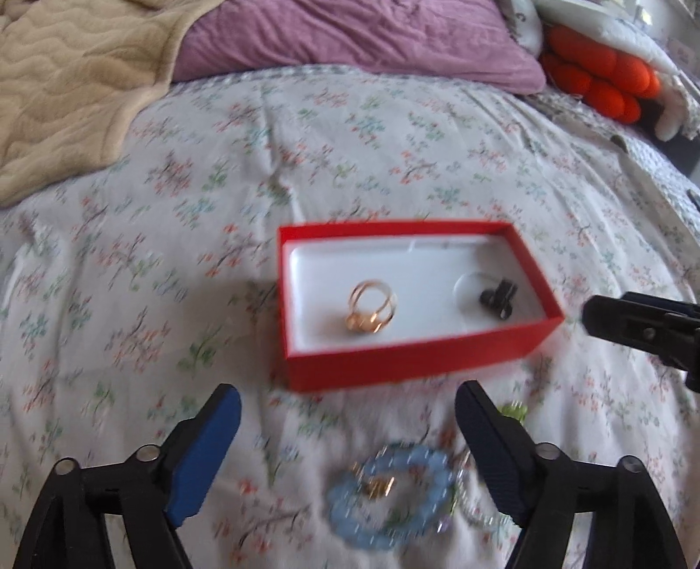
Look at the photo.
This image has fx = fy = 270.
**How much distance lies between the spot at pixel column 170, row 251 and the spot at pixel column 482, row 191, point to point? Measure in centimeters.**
Somewhere around 32.0 centimeters.

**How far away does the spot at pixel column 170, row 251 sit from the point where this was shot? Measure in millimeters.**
About 243 millimeters.

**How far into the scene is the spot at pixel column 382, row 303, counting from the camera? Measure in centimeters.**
Estimated at 19.9 centimeters.

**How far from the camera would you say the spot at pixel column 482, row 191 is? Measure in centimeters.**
The spot at pixel column 482, row 191 sits about 32.4 centimeters away.

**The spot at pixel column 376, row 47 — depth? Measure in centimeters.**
Somewhere near 46.5 centimeters.

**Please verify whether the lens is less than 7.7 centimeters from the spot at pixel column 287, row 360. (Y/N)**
N

